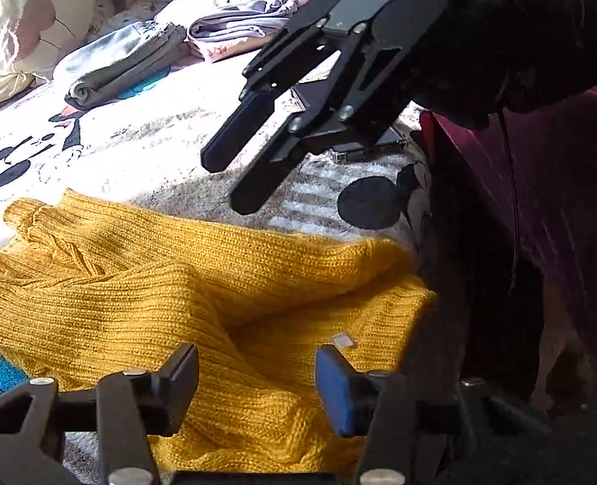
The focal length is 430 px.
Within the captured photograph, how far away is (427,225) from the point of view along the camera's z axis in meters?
0.355

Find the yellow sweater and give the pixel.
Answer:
(164,289)

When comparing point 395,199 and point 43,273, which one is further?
point 395,199

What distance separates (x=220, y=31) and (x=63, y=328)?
0.584 meters

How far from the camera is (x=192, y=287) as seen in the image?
8.76 inches

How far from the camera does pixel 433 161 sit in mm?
406

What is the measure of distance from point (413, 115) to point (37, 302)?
15.56 inches

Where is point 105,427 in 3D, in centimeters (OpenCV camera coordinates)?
(-3.7, 3.6, 7.2)

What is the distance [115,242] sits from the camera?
0.282 metres

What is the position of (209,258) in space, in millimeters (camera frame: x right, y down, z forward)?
(-53, 10, 249)

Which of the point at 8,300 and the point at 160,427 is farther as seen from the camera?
the point at 8,300

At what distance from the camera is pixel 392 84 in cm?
15.8

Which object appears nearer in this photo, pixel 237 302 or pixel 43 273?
pixel 237 302

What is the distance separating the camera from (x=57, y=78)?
24.95 inches

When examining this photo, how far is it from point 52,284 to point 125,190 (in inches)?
6.03

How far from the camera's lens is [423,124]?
1.387 ft

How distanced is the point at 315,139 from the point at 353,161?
0.211 metres

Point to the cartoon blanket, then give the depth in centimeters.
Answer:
(119, 157), 45.2 centimeters

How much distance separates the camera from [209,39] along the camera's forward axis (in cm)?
64.1
